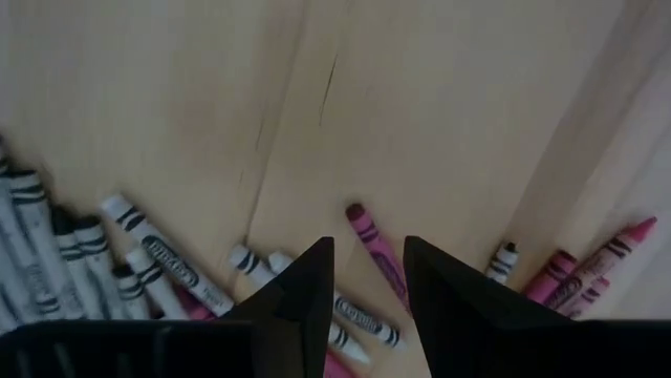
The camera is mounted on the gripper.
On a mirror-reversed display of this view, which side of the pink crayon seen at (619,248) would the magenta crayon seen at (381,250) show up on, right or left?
right
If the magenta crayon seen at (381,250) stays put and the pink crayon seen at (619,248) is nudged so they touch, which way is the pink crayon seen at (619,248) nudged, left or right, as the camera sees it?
left
